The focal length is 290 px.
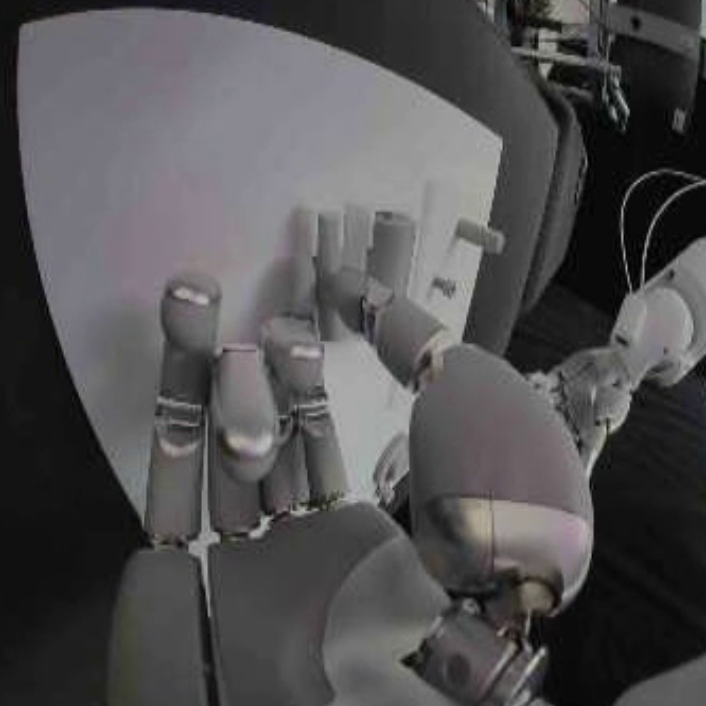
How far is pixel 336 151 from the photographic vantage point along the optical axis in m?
0.137

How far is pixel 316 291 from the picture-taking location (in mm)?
159

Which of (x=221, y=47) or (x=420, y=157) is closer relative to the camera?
(x=221, y=47)

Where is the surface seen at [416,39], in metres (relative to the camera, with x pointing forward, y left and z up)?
(0.145, -0.044, 0.171)

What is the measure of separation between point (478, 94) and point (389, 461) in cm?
33.3

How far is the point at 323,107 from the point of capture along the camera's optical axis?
121 mm

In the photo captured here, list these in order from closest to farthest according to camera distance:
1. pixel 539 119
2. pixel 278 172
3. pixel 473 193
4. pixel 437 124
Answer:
pixel 278 172 < pixel 437 124 < pixel 473 193 < pixel 539 119

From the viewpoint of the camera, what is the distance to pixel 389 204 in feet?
0.591

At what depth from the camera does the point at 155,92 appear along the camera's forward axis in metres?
0.071

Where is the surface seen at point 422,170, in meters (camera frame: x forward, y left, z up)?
(0.193, -0.053, 0.110)

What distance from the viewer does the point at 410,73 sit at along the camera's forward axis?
0.154 meters

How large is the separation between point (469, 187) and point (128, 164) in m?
0.278

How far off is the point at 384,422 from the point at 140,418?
23.5cm

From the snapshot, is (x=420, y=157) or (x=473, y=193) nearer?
(x=420, y=157)

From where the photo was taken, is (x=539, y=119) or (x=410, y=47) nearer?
(x=410, y=47)

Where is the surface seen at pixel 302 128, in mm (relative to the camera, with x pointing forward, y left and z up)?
(119, 24, 86)

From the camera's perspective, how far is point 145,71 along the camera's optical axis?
0.212 feet

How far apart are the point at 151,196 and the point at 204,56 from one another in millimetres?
49

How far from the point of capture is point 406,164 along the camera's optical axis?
177mm

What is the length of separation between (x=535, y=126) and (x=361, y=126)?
43.4 centimetres

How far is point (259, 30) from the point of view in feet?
0.281

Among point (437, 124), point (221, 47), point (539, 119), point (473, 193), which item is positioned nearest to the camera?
point (221, 47)

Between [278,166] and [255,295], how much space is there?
52 millimetres
